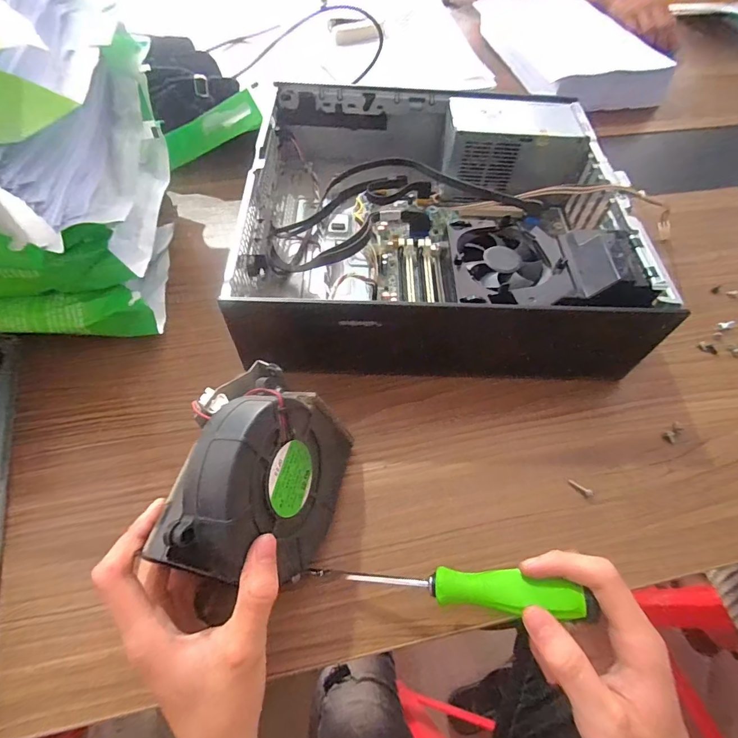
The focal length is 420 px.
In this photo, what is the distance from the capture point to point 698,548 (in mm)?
338

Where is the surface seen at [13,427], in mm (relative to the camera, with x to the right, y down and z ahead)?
(-307, 51, 360)

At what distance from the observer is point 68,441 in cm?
35.7

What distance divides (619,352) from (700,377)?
0.103 metres

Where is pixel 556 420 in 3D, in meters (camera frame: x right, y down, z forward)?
(0.174, 0.047, 0.385)

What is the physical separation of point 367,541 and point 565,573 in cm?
14.1

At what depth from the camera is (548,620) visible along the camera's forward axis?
0.237 metres

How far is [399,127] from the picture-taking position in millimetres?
688

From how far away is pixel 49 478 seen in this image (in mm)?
338

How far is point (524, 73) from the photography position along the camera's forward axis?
29.72 inches

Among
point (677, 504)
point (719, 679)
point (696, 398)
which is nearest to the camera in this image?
point (677, 504)

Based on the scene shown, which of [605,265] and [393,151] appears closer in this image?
[605,265]

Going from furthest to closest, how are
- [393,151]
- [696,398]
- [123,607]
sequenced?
1. [393,151]
2. [696,398]
3. [123,607]

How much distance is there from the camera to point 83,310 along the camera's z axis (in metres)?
0.371

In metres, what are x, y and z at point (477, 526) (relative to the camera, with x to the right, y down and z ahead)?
(0.087, 0.126, 0.334)

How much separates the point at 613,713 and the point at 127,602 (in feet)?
0.845

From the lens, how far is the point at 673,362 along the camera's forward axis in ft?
1.411

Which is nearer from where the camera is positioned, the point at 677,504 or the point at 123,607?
the point at 123,607

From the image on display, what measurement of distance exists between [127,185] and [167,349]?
148 millimetres

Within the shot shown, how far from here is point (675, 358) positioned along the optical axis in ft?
1.415

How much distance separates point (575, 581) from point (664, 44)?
106.0cm

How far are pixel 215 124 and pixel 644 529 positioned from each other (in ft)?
2.039

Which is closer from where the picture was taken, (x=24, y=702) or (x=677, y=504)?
(x=24, y=702)
